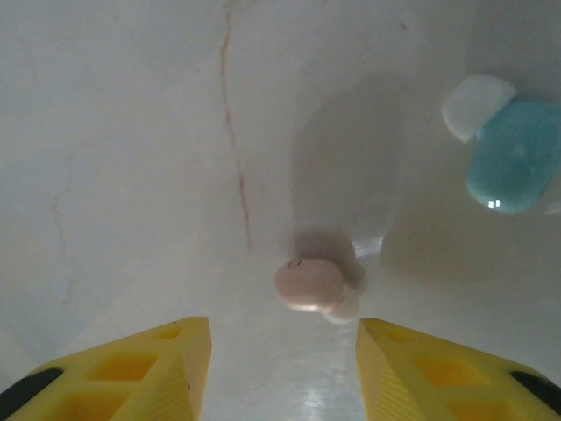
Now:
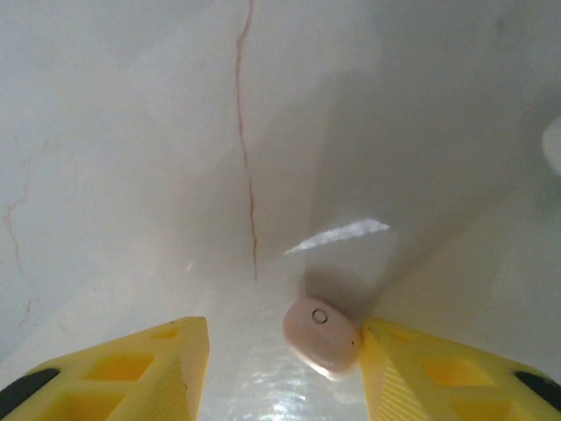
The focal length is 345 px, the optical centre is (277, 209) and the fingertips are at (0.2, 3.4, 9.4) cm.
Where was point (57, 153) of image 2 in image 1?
[93, 148]
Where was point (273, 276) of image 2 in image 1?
[264, 241]
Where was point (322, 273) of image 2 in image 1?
[305, 231]
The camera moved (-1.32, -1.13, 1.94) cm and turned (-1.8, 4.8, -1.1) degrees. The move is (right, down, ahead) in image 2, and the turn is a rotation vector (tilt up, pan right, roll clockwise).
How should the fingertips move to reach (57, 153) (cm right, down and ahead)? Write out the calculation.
Same point in image 1: (93, 148)
Lens distortion: small
Without the rotation = (93, 148) rotated by (1.8, -4.8, 1.1) degrees = (54, 129)
Disparity in y = 129 - 153 = -24 px
Pixels from centre = 129 - 209 = -80 px
Depth = (focal length · move down - pixels from centre · move ahead) / disparity = (345 · (-1.13) - (-80) · 1.94) / (-24) = (-389.85 - (-155.2)) / (-24) = -234.65 / (-24) = 9.8 cm
Right of the camera = (x - centre x) · depth / focal length = (57 - 277) · 9.8 / 345 = -6.2 cm
Down from the camera = (y - centre y) · depth / focal length = (153 - 209) · 9.8 / 345 = -1.6 cm
From the fingertips = (right, down, depth) - fingertips = (-6.2, -1.6, 9.8) - (0.2, 3.4, 9.4) = (-6.4, -5.0, 0.4) cm
Between the fingers? no
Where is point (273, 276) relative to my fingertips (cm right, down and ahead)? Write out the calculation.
Same point in image 1: (264, 241)
Lens distortion: small
Without the rotation = (264, 241) rotated by (1.8, -4.8, 1.1) degrees = (234, 230)
Disparity in y = 230 - 276 = -46 px
Pixels from centre = 230 - 209 = 21 px
Depth = (focal length · move down - pixels from centre · move ahead) / disparity = (345 · (-1.13) - 21 · 1.94) / (-46) = (-389.85 - 40.74) / (-46) = -430.59 / (-46) = 9.4 cm
Right of the camera = (x - centre x) · depth / focal length = (273 - 277) · 9.4 / 345 = -0.1 cm
Down from the camera = (y - centre y) · depth / focal length = (276 - 209) · 9.4 / 345 = 1.8 cm
From the fingertips = (right, down, depth) - fingertips = (-0.1, 1.8, 9.4) - (0.2, 3.4, 9.4) = (-0.3, -1.6, 0.0) cm
Between the fingers? maybe
